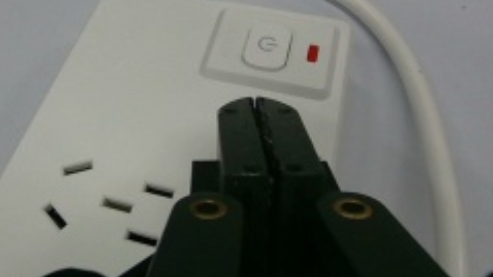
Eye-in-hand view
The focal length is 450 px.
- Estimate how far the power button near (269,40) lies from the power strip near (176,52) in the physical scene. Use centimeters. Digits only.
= 2.9
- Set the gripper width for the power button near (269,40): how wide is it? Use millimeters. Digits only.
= 12
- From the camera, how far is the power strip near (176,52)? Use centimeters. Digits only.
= 13.9
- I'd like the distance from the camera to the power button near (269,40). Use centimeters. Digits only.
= 13.7
